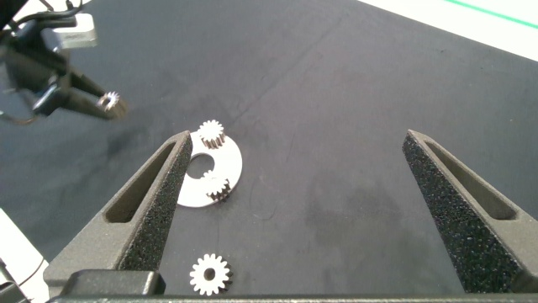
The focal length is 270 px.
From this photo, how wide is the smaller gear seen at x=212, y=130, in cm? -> 3.6 cm.
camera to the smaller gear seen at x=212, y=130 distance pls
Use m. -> 0.437 m.
